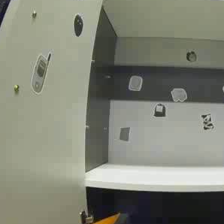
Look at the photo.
Let me know the depth of the spot at pixel (14, 183). Spell it out.
Thirty-one centimetres.

Let me know the depth of the spot at pixel (161, 21). Spell it out.
Eighty-one centimetres.

Let me know the depth of the spot at pixel (107, 85). Spell it out.
Ninety-three centimetres.

Let me know the depth of the spot at pixel (179, 211). Spell it out.
Ninety centimetres.

Let me know the depth of the spot at pixel (163, 103). Spell it out.
Ninety-nine centimetres.

